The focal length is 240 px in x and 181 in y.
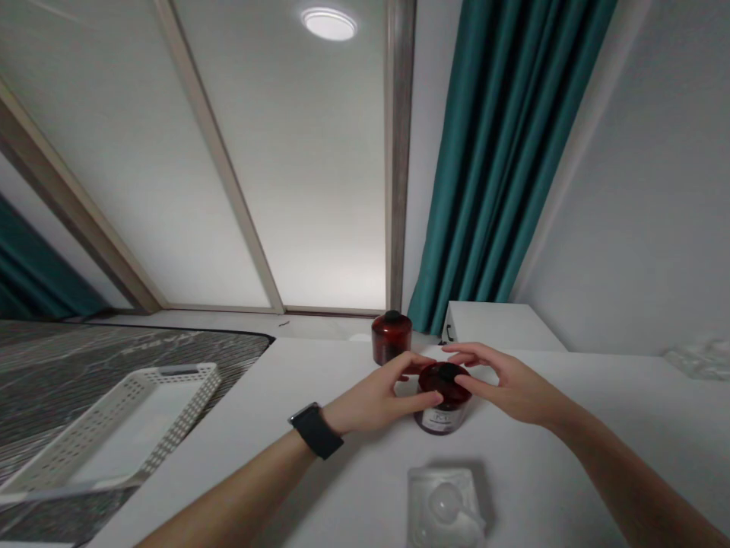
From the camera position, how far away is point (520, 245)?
0.944 m

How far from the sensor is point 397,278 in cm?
136.9

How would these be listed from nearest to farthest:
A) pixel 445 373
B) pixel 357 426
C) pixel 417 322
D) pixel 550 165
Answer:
1. pixel 357 426
2. pixel 445 373
3. pixel 550 165
4. pixel 417 322

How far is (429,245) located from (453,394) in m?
0.889

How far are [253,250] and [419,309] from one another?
110.3cm

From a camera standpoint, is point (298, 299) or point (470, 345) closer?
point (470, 345)

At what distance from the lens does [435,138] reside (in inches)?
35.58

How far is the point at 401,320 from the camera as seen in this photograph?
1.357 ft

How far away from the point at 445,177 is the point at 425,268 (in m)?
0.525

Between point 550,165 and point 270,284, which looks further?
point 270,284

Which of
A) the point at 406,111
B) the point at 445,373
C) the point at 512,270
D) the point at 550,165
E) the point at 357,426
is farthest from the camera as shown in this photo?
the point at 512,270

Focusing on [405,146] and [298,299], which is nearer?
[405,146]

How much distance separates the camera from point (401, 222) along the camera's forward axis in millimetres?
1139

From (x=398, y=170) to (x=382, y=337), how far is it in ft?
3.018

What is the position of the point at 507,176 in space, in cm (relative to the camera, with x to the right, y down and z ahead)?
(52.0, -47.9, 80.4)

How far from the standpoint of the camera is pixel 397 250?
1.257 m

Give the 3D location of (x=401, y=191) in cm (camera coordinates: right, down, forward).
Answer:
(15.8, -47.5, 103.4)

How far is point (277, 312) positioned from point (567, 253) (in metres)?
1.997

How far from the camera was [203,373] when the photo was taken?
69.3 centimetres

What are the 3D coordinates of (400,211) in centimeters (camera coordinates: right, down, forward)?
(16.5, -38.6, 110.2)

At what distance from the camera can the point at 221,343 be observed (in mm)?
868

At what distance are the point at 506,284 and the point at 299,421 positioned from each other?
3.716 feet

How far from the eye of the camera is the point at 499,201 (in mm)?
860
